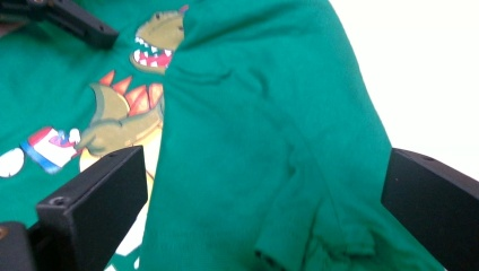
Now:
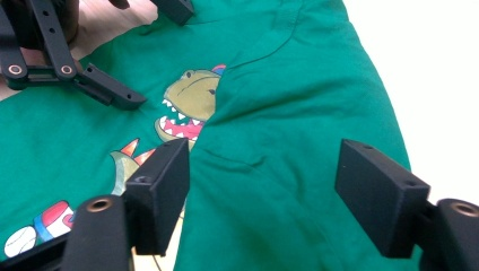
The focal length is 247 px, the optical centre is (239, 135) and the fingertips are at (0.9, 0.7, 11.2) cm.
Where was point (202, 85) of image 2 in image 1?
[171, 24]
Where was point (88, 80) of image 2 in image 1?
[60, 10]
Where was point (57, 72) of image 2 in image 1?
[28, 1]
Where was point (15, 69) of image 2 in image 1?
out of view
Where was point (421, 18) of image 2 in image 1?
out of view
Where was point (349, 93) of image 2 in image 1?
[302, 13]
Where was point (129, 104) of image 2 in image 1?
[102, 38]
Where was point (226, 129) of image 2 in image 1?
[196, 52]
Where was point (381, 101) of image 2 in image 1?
[330, 19]
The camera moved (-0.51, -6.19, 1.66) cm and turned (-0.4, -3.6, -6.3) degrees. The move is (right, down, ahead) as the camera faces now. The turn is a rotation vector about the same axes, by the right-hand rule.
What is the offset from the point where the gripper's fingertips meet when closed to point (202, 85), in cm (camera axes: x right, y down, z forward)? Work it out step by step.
In image 1: (171, 24)
Lens distortion: small
With the camera's turn undone = (171, 24) rotated by (0.4, 3.6, 6.3) degrees = (200, 18)
Parallax in y = 18 − 85 = -67 px
Pixels from centre = 18 − 135 = -117 px
Depth = (focal length × move down − pixels from centre × move ahead) / parallax = (247 × (-6.19) − (-117) × 1.66) / (-67) = (-1528.93 − (-194.22)) / (-67) = -1334.71 / (-67) = 19.9 cm
Right of the camera = (x − centre x) × depth / focal length = (202 − 239) × 19.9 / 247 = -3.0 cm
Down from the camera = (y − centre y) × depth / focal length = (85 − 135) × 19.9 / 247 = -4.0 cm
From the fingertips = (right, down, depth) − fingertips = (-3.0, -4.0, 19.9) − (0.9, 0.7, 11.2) = (-3.9, -4.7, 8.7) cm
Between the fingers? no
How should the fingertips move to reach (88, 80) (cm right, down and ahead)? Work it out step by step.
In image 1: (60, 10)
Lens distortion: small
With the camera's turn undone = (60, 10) rotated by (0.4, 3.6, 6.3) degrees = (96, -4)
Parallax in y = -4 − 80 = -84 px
Pixels from centre = -4 − 135 = -139 px
Depth = (focal length × move down − pixels from centre × move ahead) / parallax = (247 × (-6.19) − (-139) × 1.66) / (-84) = (-1528.93 − (-230.74)) / (-84) = -1298.19 / (-84) = 15.5 cm
Right of the camera = (x − centre x) × depth / focal length = (88 − 239) × 15.5 / 247 = -9.5 cm
Down from the camera = (y − centre y) × depth / focal length = (80 − 135) × 15.5 / 247 = -3.5 cm
From the fingertips = (right, down, depth) − fingertips = (-9.5, -3.5, 15.5) − (0.9, 0.7, 11.2) = (-10.4, -4.2, 4.3) cm
Between the fingers? no
